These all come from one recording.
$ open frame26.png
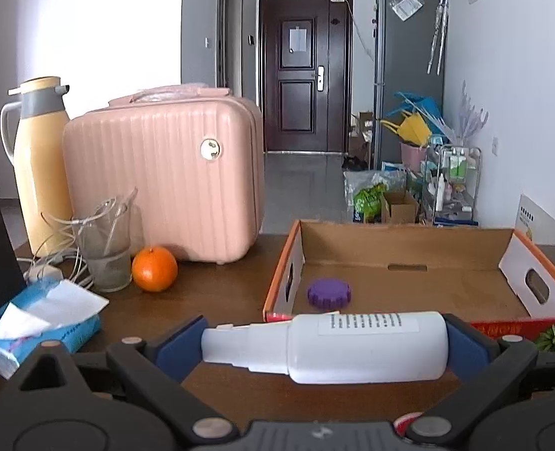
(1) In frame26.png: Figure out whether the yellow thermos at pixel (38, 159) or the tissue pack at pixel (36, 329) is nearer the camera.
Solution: The tissue pack.
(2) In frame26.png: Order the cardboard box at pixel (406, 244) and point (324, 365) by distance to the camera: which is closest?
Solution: Point (324, 365).
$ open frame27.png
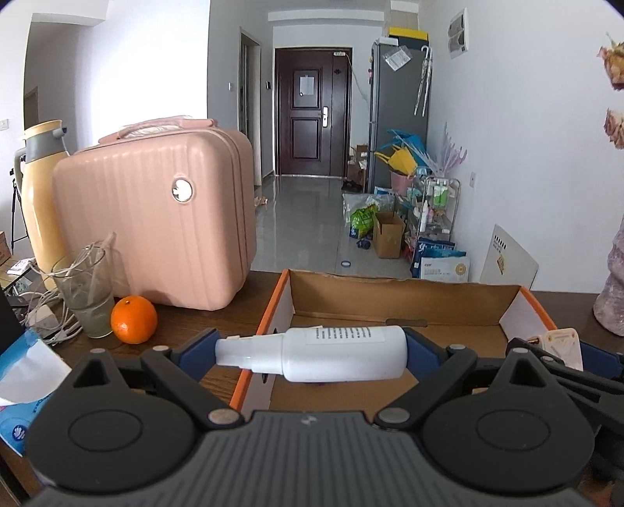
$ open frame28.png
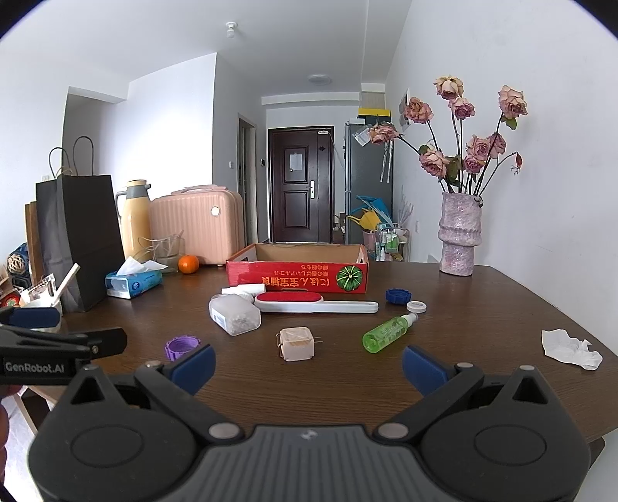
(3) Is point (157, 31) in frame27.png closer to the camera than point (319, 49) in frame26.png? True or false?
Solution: True.
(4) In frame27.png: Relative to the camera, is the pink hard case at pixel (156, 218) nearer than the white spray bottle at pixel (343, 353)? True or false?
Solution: False.
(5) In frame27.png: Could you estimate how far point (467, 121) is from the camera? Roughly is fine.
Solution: 1.52 meters.
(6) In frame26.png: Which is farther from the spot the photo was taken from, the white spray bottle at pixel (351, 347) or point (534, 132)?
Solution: Point (534, 132).
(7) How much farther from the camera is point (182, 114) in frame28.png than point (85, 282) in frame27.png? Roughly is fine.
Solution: 2.35 meters.
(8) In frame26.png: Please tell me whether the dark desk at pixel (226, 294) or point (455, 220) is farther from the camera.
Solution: Point (455, 220).
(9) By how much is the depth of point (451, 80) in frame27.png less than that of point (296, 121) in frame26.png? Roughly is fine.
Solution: 2.97 meters.
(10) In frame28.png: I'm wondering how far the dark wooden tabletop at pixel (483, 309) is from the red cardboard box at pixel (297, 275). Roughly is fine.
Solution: 0.42 meters.
